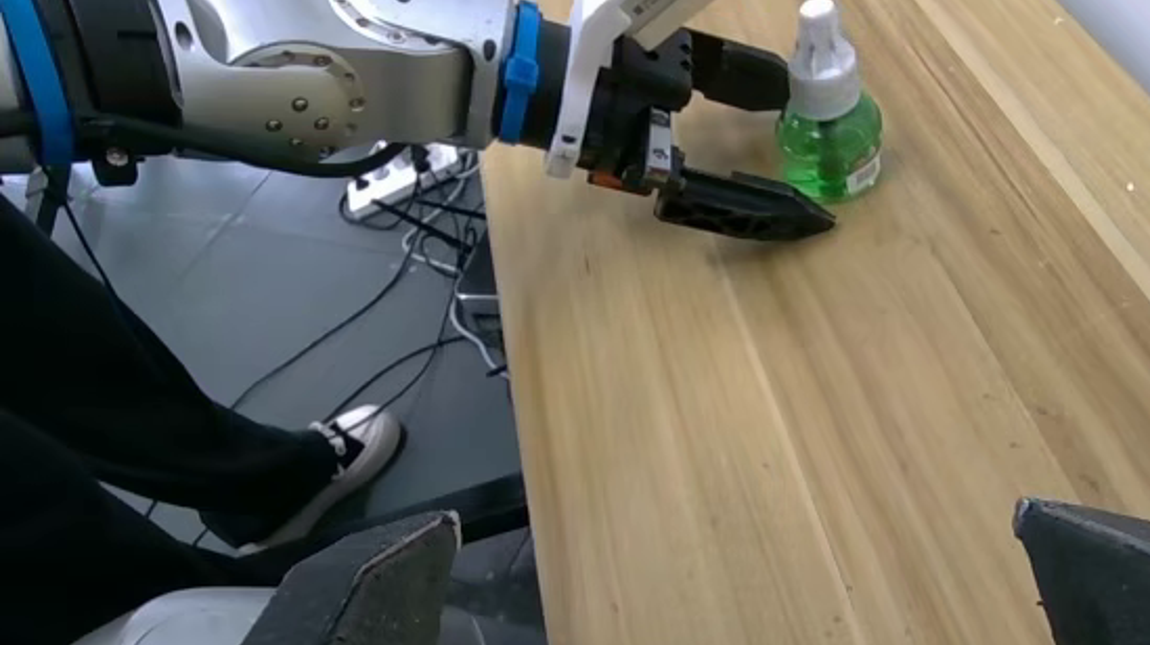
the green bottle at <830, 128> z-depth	0.344 m
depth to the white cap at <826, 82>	0.330 m
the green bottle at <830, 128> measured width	0.036 m
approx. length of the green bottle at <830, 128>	0.080 m
